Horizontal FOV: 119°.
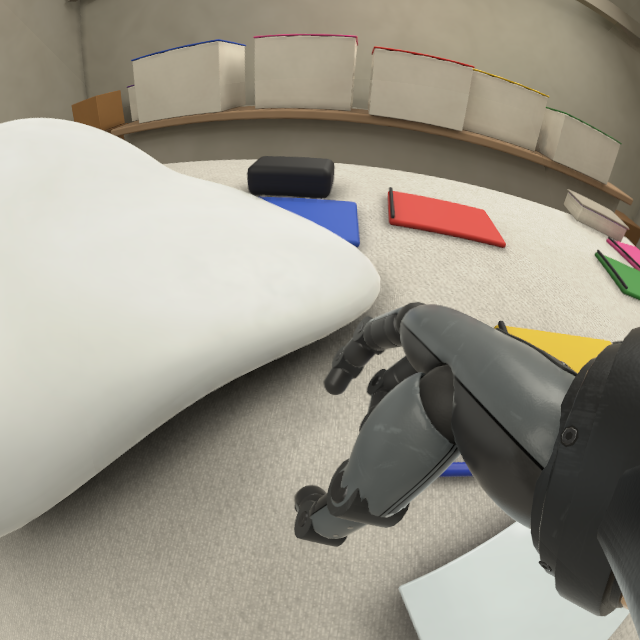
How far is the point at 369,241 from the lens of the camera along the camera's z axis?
19.32 inches

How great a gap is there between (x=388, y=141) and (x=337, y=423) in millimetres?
1216

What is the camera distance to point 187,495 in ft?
0.669

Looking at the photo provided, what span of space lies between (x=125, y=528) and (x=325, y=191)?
0.621 m

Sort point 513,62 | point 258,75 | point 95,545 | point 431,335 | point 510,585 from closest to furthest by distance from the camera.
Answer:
1. point 431,335
2. point 510,585
3. point 95,545
4. point 258,75
5. point 513,62

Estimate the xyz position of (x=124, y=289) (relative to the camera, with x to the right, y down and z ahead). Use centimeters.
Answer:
(-13.2, -2.1, 17.9)

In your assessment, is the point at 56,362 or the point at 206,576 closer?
the point at 56,362

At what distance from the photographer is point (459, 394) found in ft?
0.234

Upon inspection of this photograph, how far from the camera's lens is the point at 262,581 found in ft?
0.529

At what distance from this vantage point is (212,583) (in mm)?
155

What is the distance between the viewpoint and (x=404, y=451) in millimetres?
79

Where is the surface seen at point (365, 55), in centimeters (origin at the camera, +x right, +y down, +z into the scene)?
(26.5, -154.0, 131.9)

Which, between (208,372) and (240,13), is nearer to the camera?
(208,372)

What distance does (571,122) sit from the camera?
2.523ft

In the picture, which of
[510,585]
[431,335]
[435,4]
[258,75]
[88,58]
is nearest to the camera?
[431,335]

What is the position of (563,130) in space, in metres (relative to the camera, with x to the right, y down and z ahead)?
(0.990, -0.770, 0.805)

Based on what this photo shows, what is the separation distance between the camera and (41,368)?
0.398 ft

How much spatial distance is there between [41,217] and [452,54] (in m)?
2.067

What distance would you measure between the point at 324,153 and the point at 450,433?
52.43 inches

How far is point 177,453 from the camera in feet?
0.752

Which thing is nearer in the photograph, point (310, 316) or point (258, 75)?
point (310, 316)

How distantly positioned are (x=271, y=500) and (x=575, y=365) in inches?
14.99

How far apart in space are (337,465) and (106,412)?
177 millimetres
